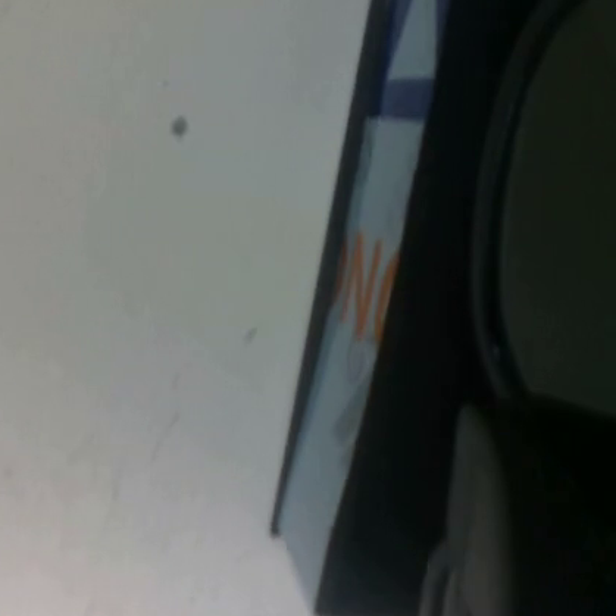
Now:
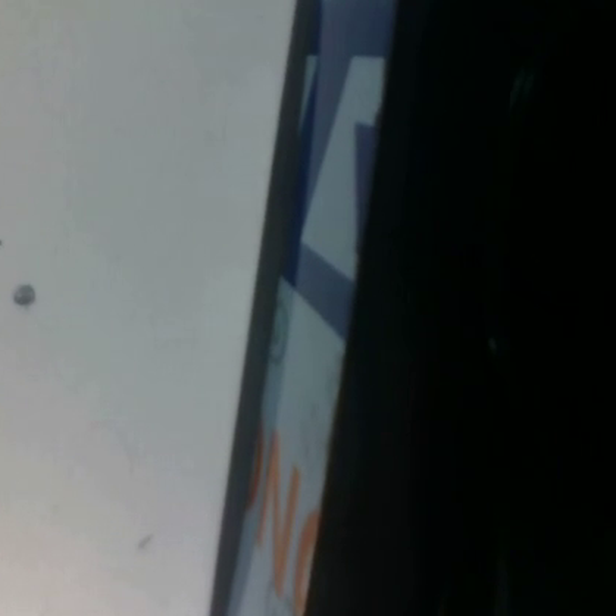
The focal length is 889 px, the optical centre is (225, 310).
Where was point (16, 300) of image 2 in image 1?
[174, 130]
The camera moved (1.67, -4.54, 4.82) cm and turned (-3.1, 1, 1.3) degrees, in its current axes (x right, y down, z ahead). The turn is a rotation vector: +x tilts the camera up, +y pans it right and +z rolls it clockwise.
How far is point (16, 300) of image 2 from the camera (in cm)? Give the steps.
In image 1: (174, 130)
Lens distortion: small
With the camera's turn undone = (174, 130) rotated by (3.1, -1, -1.3) degrees = (153, 80)
Parallax in y = 80 - 300 = -220 px
Pixels from centre = 80 - 310 = -230 px
Depth = (focal length × move down - pixels from centre × move ahead) / parallax = (889 × (-4.54) - (-230) × 4.82) / (-220) = (-4036.06 - (-1108.6)) / (-220) = -2927.46 / (-220) = 13.3 cm
